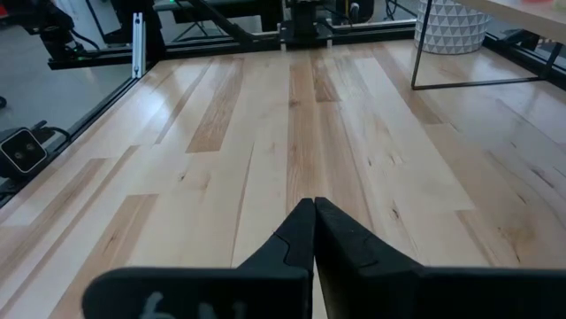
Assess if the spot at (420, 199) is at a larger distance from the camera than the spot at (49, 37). no
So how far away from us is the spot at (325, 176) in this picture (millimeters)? 313
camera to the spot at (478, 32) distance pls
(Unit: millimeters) 546
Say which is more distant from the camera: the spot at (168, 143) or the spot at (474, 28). spot at (474, 28)
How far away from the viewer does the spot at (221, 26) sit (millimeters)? 658
